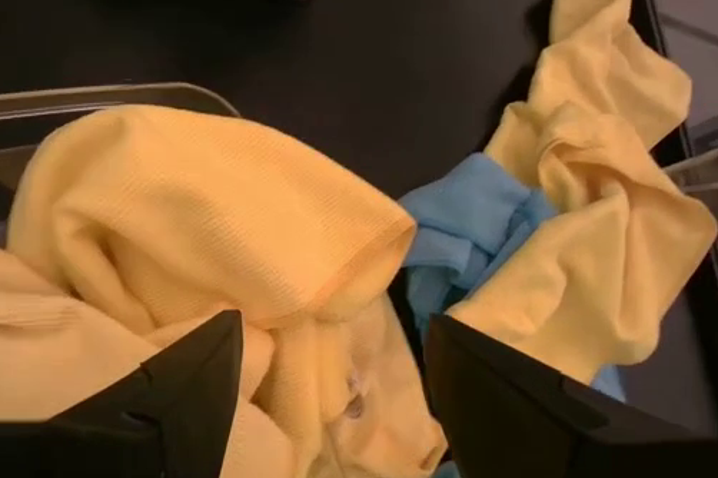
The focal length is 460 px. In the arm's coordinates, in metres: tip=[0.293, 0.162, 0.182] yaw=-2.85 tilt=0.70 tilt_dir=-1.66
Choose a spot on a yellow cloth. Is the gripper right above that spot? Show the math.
Yellow cloth: pixel (582, 291)
Going straight down, the gripper lands at: (252, 351)
Error right in the picture ≈ 0.255 m
Error up in the picture ≈ 0.052 m
Picture right, in the arm's axes = (cos(yaw), sin(yaw)) = (cos(-2.85), sin(-2.85)) = (-0.958, -0.287)
Picture up, in the arm's axes = (-sin(yaw), cos(yaw)) = (0.287, -0.958)
Move = error right × picture right + error up × picture up = 0.255 × (-0.958, -0.287) + 0.052 × (0.287, -0.958) = (-0.229, -0.123) m
Goal = tip + move = (0.293, 0.162) + (-0.229, -0.123) = (0.064, 0.039) m
Length of the move = √((-0.229)² + (-0.123)²) = 0.260 m
Lined up (within 0.02 m)? 0.260 ≥ 0.02, so no
